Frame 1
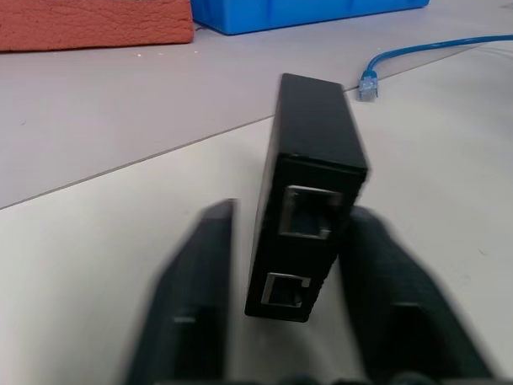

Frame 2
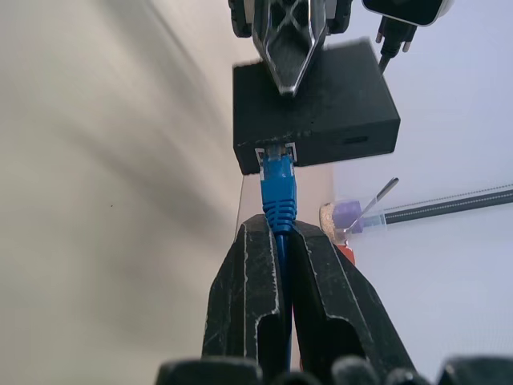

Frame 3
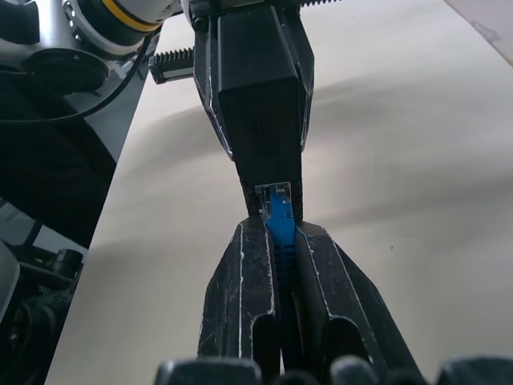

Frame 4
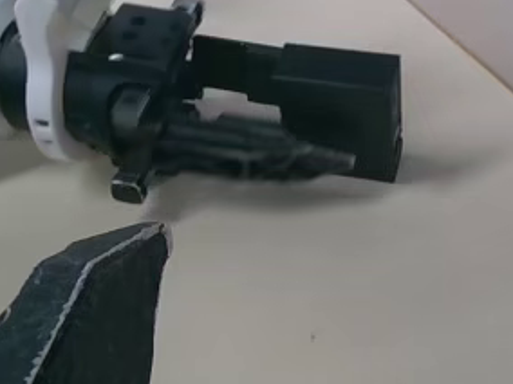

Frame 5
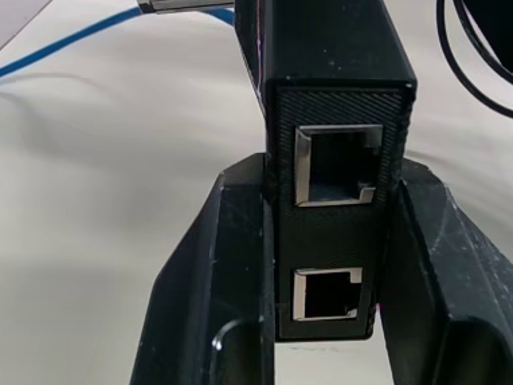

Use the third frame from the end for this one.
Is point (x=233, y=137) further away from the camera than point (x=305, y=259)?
Yes.
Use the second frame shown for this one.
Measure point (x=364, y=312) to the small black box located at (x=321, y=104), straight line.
Approximately 3.2 inches.
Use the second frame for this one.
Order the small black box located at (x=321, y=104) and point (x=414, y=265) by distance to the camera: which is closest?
The small black box located at (x=321, y=104).
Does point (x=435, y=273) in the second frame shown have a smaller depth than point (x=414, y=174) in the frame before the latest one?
No.
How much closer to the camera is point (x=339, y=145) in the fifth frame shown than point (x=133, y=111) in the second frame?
4.5 inches.
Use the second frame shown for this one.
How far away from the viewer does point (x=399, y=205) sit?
Approximately 30.5 inches.
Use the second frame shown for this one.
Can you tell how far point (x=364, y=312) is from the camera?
Approximately 2.4 inches.
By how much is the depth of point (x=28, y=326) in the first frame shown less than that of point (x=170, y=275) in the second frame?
3.6 inches.
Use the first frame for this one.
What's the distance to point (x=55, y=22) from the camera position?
Approximately 10.3 inches.
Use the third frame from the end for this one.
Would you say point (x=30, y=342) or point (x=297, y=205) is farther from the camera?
Point (x=30, y=342).
